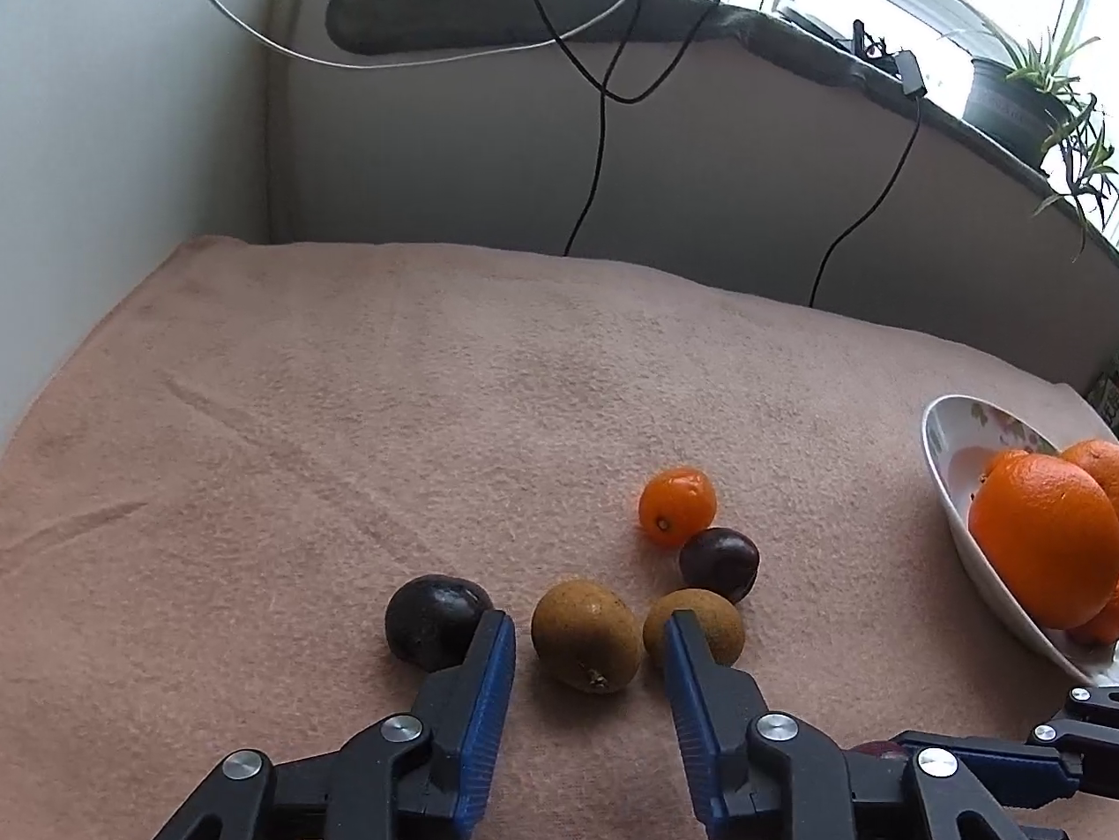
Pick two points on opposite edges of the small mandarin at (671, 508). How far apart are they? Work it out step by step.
True size ~ 2.7 cm
Edge pixels: (640, 530), (710, 481)
Size in the image = sqrt((710 - 640)**2 + (530 - 481)**2) = 85 px
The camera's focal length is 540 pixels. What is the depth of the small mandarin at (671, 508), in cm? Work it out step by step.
Depth = focal length * true size / size in the image = 540 * 2.7 / 85 = 17.2 cm
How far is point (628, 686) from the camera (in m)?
0.136
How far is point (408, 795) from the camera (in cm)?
6.7
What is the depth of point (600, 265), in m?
0.297
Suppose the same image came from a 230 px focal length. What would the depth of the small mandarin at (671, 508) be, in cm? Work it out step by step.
Depth = focal length * true size / size in the image = 230 * 2.7 / 85 = 7.3 cm
